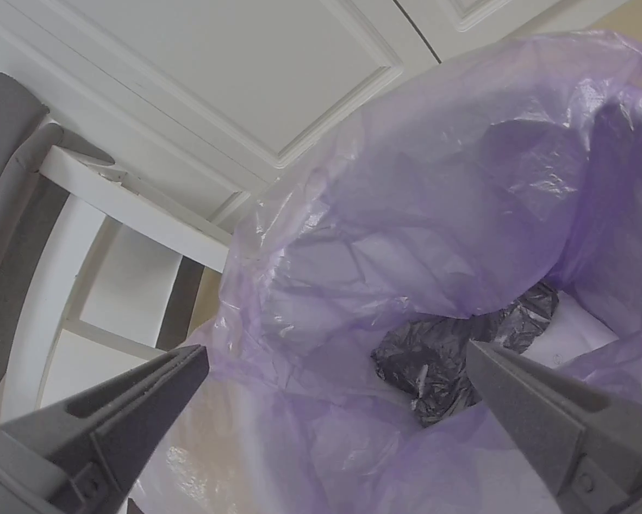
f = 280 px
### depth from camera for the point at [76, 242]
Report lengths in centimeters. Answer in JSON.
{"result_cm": 19.5}

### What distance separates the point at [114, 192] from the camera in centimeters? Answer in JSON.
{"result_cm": 20.1}

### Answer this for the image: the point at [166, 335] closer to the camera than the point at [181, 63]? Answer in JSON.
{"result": false}

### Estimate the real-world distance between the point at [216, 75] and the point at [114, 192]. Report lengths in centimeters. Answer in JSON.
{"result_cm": 29.1}

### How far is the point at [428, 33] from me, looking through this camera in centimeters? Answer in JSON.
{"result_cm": 31.2}

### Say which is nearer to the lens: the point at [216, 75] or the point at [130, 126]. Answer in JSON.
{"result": "point at [216, 75]"}

